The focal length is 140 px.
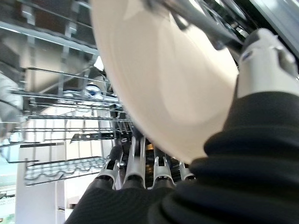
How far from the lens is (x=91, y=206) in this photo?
0.060 m

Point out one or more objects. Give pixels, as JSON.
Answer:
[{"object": "cream plate", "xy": [163, 84]}]
